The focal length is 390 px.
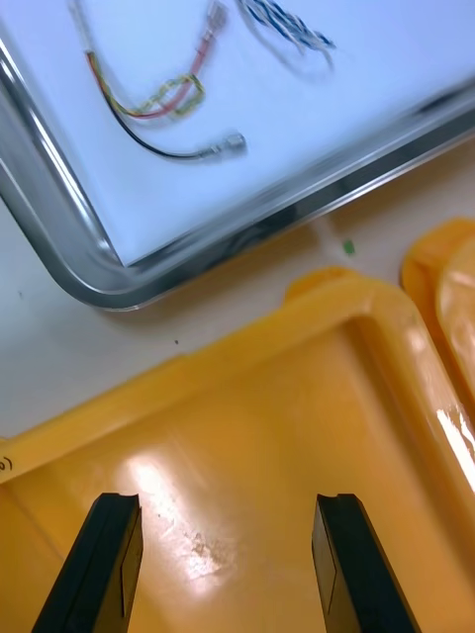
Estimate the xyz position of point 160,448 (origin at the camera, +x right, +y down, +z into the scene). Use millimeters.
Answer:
(-44, 86, 252)

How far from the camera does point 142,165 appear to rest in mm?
202

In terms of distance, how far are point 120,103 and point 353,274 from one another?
0.489 ft

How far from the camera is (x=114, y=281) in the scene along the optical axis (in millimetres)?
203

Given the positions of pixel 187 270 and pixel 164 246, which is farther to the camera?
pixel 164 246

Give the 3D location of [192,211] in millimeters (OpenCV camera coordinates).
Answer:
(-19, -55, 205)

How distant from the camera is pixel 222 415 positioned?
0.241 m

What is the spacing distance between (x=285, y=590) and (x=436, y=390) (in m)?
0.210

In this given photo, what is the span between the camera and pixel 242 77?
0.607 ft

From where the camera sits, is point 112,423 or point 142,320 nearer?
point 112,423

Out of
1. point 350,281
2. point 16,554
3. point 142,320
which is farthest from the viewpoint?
point 16,554

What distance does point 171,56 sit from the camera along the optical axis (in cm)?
18.6

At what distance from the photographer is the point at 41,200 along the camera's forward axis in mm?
192

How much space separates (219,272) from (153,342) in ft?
0.194

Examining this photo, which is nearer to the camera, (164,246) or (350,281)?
(350,281)

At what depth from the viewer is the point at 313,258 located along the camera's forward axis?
0.687ft

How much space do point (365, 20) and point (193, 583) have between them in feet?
1.166

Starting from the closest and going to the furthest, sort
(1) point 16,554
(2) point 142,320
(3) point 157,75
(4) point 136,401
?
(4) point 136,401 → (3) point 157,75 → (2) point 142,320 → (1) point 16,554

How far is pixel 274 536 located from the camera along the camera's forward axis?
0.859 ft

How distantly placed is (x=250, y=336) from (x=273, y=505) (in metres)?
0.156

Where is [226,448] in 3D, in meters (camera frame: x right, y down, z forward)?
(-0.002, 0.084, 0.247)

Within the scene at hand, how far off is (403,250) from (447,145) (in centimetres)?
5.8

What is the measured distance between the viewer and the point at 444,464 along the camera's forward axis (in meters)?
0.161
